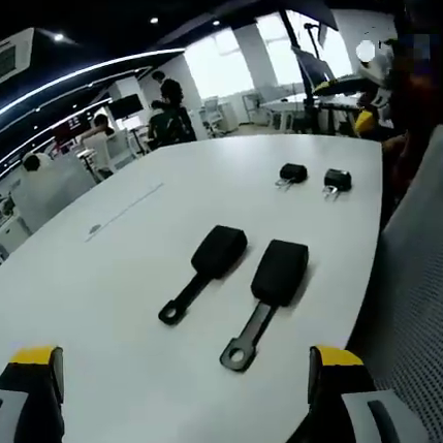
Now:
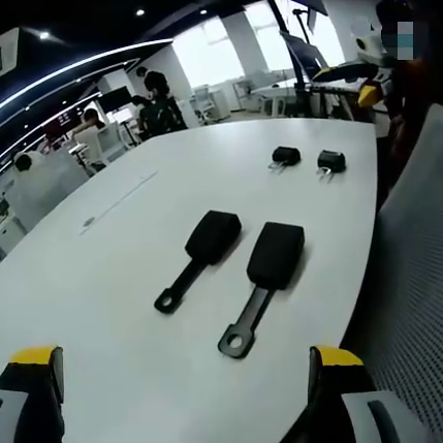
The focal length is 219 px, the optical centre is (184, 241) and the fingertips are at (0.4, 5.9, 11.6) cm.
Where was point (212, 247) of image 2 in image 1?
[217, 261]
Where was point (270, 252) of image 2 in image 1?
[274, 269]
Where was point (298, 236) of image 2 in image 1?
[303, 255]
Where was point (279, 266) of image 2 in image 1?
[282, 283]
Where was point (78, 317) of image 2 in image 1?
[81, 323]
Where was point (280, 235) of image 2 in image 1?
[285, 253]
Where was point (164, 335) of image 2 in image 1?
[167, 345]
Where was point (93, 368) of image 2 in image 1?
[93, 373]
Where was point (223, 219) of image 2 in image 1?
[230, 234]
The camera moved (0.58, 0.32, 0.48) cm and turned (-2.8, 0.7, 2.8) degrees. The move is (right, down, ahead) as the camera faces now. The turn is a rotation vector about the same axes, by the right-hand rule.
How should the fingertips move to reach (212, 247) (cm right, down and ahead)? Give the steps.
In image 1: (217, 261)
Lens distortion: small
With the camera's turn undone = (217, 261) rotated by (2.8, -0.7, -2.8) degrees = (215, 249)
Parallax in x = 215 - 212 = 3 px, too small to triangulate
Estimated depth ≈ 27.0 cm
Right of the camera = (x - centre x) · depth / focal length = (212 - 184) · 27.0 / 219 = 3.5 cm
Down from the camera = (y - centre y) · depth / focal length = (247 - 241) · 27.0 / 219 = 0.7 cm
Offset = (right, down, depth) - fingertips = (3.5, 0.7, 27.0) - (0.4, 5.9, 11.6) = (3.1, -5.2, 15.4) cm
Between the fingers? no
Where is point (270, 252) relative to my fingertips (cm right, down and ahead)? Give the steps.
In image 1: (274, 269)
Lens distortion: small
With the camera's turn undone = (274, 269) rotated by (2.8, -0.7, -2.8) degrees = (271, 254)
Parallax in y = 254 - 252 = 2 px, too small to triangulate
Estimated depth ≈ 22.2 cm
Right of the camera ≈ 9.2 cm
Down from the camera ≈ 1.2 cm
Offset = (right, down, depth) - fingertips = (9.2, 1.2, 22.2) - (0.4, 5.9, 11.6) = (8.8, -4.7, 10.6) cm
Between the fingers? no
